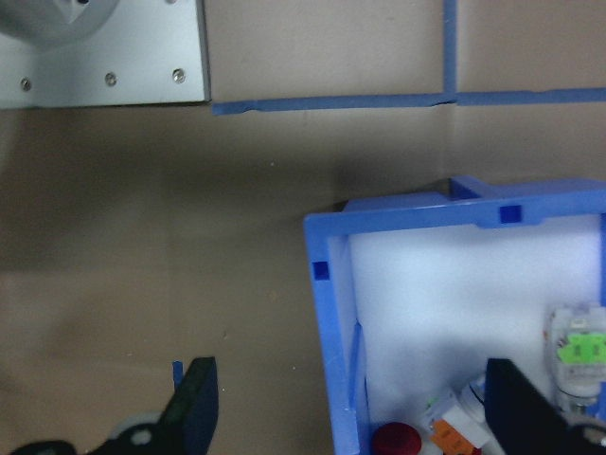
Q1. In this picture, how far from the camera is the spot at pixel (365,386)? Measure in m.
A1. About 0.352 meters.

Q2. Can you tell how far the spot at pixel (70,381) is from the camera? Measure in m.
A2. About 0.423 meters.

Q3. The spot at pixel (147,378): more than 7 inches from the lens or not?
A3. Yep.

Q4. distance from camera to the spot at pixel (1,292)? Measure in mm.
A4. About 417 millimeters.

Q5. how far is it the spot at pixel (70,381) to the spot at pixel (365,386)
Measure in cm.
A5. About 28.6 centimeters.

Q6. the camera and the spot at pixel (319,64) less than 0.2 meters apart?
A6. Nope.

